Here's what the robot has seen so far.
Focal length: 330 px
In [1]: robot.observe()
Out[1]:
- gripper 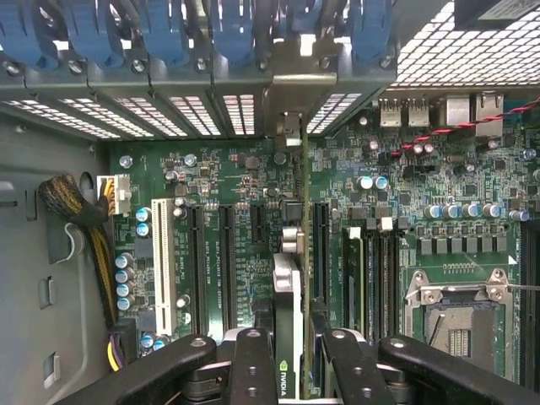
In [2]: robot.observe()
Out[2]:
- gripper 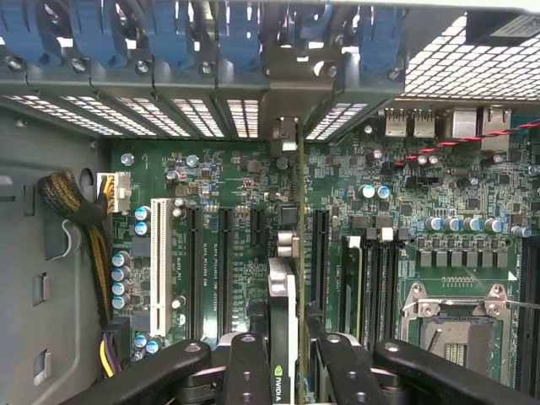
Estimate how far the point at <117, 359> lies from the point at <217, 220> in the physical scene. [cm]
Estimated: 9.9 centimeters.
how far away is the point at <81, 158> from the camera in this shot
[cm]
Its depth is about 19.1 centimeters.
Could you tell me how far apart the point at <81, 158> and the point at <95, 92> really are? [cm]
It comes to 9.1 centimeters.
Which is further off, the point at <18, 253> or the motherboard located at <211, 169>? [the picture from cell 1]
The motherboard located at <211, 169>.
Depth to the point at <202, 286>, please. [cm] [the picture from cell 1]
About 21.9 centimeters from the camera.
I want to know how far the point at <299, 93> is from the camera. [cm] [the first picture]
12.4 centimeters, roughly.
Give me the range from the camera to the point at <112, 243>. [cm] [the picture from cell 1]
The camera is 21.2 centimeters from the point at <112, 243>.
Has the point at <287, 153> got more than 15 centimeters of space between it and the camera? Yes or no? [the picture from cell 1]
Yes.
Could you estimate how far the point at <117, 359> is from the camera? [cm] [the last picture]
Estimated at 18.6 centimeters.
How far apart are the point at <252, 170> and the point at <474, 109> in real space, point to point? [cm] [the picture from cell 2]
Somewhere around 13.6 centimeters.
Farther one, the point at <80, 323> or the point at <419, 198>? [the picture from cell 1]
The point at <419, 198> lies farther out.
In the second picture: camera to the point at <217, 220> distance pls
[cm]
21.7 centimeters or so.
